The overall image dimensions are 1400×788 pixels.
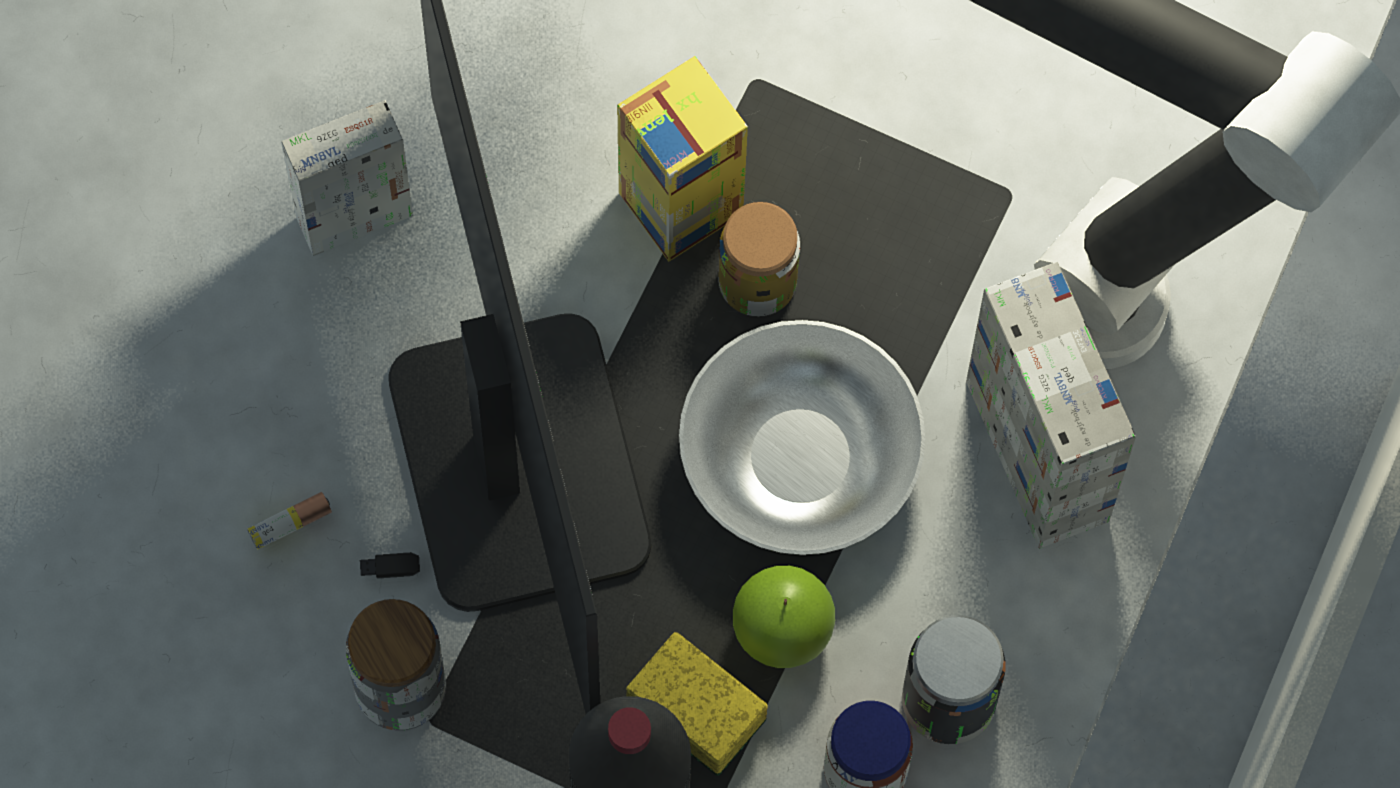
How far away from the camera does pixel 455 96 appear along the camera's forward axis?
3.36 metres

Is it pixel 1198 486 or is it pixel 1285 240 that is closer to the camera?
pixel 1285 240

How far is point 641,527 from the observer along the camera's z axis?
3730 mm

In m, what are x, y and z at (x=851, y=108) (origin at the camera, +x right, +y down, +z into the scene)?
(0.122, -0.230, 3.855)

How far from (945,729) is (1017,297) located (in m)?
0.34

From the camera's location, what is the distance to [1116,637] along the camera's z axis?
3717 millimetres

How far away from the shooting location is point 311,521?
12.235ft

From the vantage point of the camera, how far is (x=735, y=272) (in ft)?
12.20

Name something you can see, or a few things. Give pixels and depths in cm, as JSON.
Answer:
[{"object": "box", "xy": [1049, 405], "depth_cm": 354.7}, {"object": "jar", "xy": [396, 664], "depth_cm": 356.1}]

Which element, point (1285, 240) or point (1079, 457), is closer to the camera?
point (1079, 457)

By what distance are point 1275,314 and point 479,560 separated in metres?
1.33

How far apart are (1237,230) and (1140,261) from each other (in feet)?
0.92

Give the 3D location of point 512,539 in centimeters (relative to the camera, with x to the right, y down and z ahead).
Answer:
(-14.6, 11.3, 372.6)

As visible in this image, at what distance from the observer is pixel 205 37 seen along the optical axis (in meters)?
3.87

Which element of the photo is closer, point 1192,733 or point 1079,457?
point 1079,457

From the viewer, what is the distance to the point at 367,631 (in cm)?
356.9

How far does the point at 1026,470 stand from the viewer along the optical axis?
367.2 cm

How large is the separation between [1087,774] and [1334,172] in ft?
5.08
